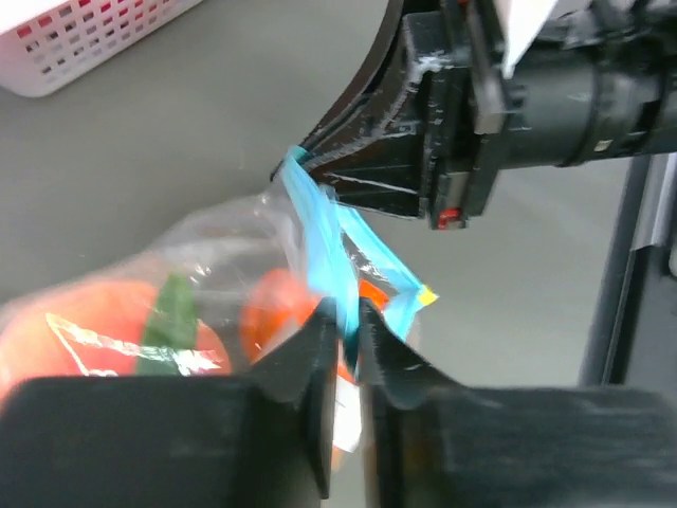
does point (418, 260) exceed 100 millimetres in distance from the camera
Yes

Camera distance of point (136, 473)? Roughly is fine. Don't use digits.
Thirty millimetres

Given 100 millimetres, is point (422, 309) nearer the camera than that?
No

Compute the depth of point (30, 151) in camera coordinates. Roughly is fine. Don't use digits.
Two hundred fifty millimetres

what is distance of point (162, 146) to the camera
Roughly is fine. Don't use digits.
Two hundred seventy-one millimetres

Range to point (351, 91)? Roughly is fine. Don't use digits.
One hundred seventy-eight millimetres

